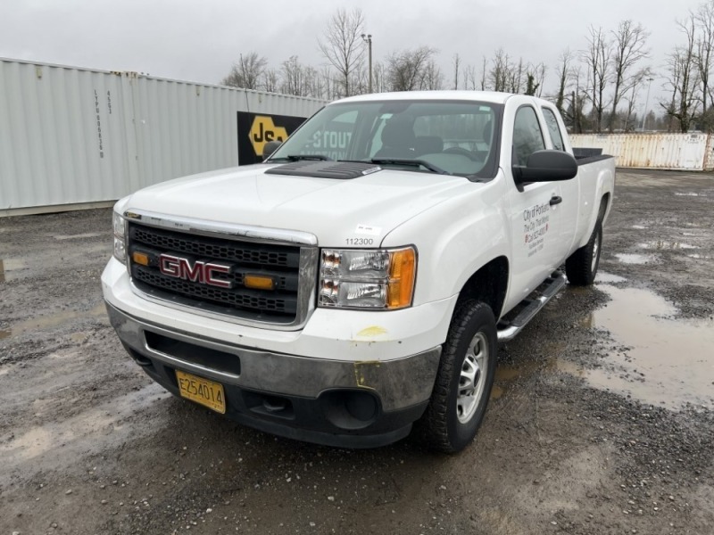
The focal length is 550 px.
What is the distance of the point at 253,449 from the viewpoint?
2924 mm

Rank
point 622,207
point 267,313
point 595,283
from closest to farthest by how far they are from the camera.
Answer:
point 267,313 → point 595,283 → point 622,207

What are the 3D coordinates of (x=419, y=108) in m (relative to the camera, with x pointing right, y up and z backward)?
(0.42, 1.07, -3.72)

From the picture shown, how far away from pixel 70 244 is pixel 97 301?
3452mm

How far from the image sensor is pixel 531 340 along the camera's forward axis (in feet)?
15.1

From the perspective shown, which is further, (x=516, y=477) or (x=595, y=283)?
(x=595, y=283)

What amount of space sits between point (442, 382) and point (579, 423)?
1250mm

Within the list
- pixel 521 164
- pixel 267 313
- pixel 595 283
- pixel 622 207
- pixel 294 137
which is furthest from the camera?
pixel 622 207

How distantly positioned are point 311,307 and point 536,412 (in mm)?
1877

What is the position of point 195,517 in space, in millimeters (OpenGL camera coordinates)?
(-700, -1088, -2400)

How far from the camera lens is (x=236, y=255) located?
233cm

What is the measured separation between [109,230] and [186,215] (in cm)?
788

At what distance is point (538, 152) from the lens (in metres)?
3.16

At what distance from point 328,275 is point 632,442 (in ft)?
6.72

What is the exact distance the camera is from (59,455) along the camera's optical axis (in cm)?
285

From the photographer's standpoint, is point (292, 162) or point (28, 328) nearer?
point (292, 162)

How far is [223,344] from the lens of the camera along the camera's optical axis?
231cm

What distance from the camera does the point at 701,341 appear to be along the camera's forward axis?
15.1ft

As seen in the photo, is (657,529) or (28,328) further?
(28,328)

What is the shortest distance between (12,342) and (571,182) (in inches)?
181

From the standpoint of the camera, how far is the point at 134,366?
12.8 feet

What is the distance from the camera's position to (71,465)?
9.08ft

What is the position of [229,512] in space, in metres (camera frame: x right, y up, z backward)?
(-0.56, -1.08, -2.44)
